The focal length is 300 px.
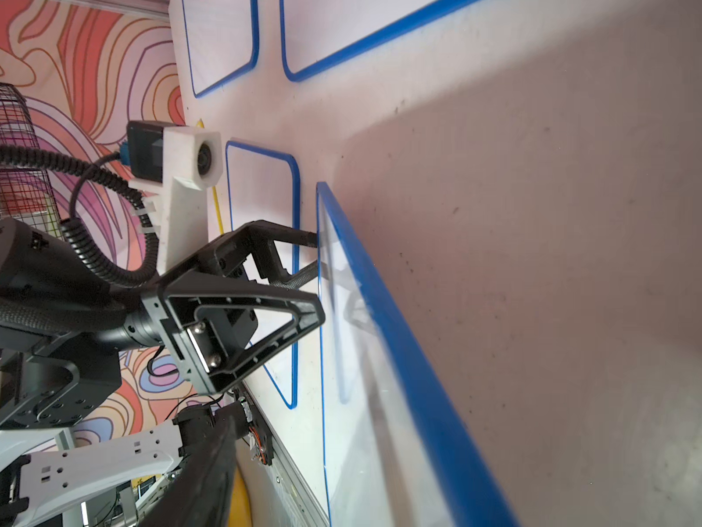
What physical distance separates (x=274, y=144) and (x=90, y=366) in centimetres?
24.6

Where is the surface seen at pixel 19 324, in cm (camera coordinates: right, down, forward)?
(-20.8, 3.6, 16.0)

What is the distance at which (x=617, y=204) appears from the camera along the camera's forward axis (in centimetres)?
11.0

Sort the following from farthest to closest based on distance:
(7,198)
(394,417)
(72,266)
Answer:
1. (7,198)
2. (72,266)
3. (394,417)

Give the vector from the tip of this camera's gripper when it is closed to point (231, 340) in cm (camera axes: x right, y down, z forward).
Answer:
(-6.0, -0.8, 7.4)

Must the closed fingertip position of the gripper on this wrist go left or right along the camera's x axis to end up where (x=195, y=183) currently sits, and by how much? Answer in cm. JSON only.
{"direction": "left", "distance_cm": 8.6}

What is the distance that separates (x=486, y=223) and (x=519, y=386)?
72 mm

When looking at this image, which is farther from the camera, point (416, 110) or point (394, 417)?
point (416, 110)

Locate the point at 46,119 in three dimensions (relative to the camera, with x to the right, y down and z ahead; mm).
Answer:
(-599, -266, 508)

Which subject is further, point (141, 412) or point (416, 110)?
point (141, 412)

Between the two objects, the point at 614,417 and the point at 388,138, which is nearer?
the point at 614,417

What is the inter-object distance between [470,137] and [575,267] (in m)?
0.07

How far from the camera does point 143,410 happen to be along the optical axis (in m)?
0.73

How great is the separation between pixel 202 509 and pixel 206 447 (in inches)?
0.57

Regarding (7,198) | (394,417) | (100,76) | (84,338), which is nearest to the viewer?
(394,417)

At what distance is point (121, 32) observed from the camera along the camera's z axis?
0.55 metres

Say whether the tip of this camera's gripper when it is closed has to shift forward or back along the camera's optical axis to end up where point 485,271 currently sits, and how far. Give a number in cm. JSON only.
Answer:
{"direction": "forward", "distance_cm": 5.4}

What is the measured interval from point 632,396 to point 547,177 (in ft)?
0.26

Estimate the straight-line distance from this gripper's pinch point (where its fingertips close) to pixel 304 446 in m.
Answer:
0.34

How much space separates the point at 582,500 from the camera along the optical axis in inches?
5.33

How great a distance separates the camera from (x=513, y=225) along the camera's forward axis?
0.445ft

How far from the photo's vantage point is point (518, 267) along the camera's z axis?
0.451 ft

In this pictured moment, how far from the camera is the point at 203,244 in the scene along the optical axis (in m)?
0.21

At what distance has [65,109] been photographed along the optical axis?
523 millimetres

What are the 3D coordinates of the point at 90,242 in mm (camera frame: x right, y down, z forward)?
(-153, -12, 155)

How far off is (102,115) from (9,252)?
0.59 meters

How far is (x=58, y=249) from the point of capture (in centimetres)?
17.5
